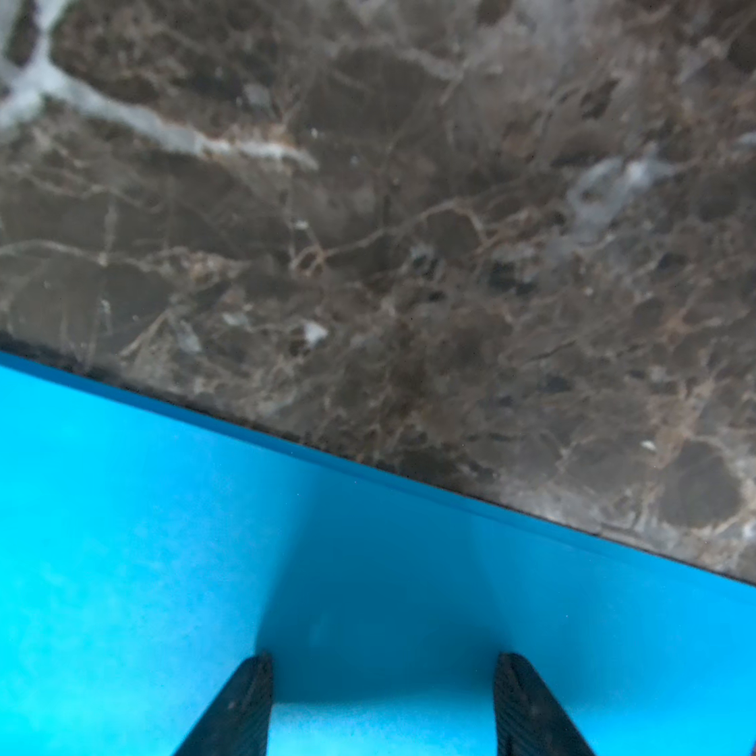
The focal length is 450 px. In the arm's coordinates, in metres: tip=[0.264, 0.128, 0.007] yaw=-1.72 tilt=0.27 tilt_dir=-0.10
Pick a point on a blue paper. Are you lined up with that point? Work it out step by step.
Blue paper: at (27, 550)
Going straight down, the gripper lands at: (380, 672)
Error right in the image ≈ -0.069 m
Error up in the image ≈ 0.026 m
Image right, in the arm's axes = (cos(yaw), sin(yaw)) = (cos(-1.72), sin(-1.72)) = (-0.149, -0.989)
Image up, in the arm's axes = (-sin(yaw), cos(yaw)) = (0.989, -0.149)
Move = error right * image right + error up * image up = -0.069 * (-0.149, -0.989) + 0.026 * (0.989, -0.149) = (0.036, 0.064) m
New position = tip + move = (0.264, 0.128) + (0.036, 0.064) = (0.300, 0.192) m
Distance to move = sqrt(0.036^2 + 0.064^2) = 0.073 m
Lined up (within 0.02 m)? 0.073 >= 0.02, so no
